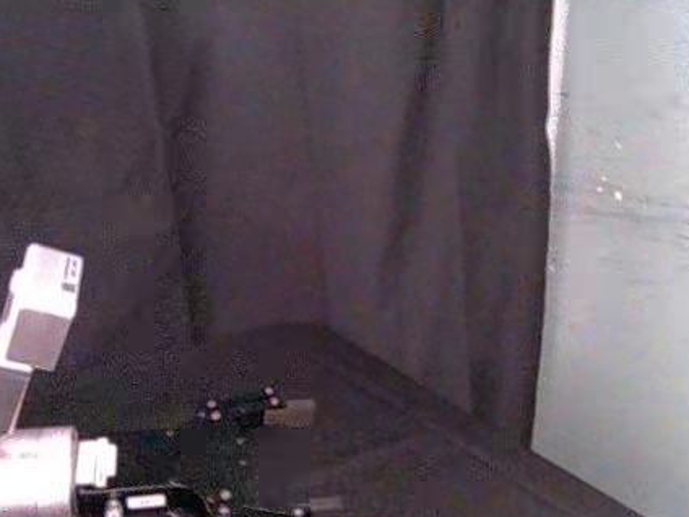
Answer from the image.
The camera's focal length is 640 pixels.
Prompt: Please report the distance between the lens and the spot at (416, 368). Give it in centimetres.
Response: ~95.1 centimetres

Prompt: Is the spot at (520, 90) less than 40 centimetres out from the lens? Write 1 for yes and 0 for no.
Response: 0

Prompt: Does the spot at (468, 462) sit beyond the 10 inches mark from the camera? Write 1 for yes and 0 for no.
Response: 1

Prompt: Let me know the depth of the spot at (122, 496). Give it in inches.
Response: ~13.7 inches

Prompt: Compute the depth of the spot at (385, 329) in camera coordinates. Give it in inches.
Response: ~36.5 inches

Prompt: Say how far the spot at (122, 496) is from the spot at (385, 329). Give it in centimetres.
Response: ~61.0 centimetres

